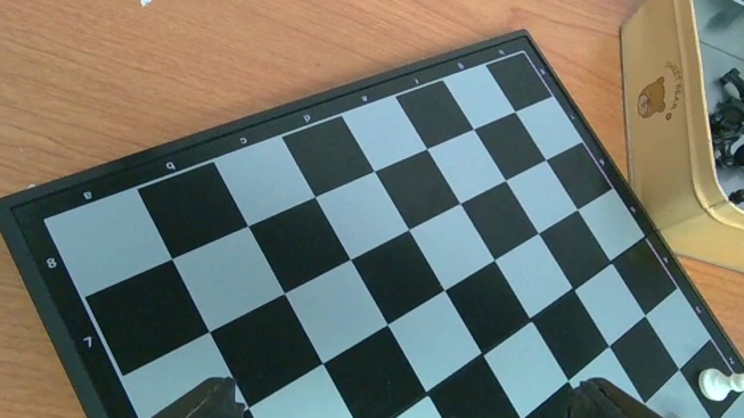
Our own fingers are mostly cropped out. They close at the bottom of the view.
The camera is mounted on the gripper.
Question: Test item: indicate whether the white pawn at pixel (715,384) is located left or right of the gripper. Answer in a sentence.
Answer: The side of the gripper that the white pawn at pixel (715,384) is on is the right.

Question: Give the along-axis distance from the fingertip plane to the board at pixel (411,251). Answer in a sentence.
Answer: The forward distance from the fingertips along the tool axis to the board at pixel (411,251) is 13.5 centimeters.

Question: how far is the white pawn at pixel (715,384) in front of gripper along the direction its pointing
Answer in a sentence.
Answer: The approach depth from the fingertips to the white pawn at pixel (715,384) is about 13.2 centimeters.

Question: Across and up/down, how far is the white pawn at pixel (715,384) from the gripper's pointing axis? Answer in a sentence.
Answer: The sideways and vertical offset from the gripper's axis to the white pawn at pixel (715,384) is 15.6 centimeters to the right and 11.1 centimeters down.

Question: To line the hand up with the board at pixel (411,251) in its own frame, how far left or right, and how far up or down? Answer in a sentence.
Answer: To line the gripper up with the board at pixel (411,251) in its own frame, it should move 0.2 centimeters to the right and 3.8 centimeters down.

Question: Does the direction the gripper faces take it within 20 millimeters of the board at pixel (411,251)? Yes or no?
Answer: no

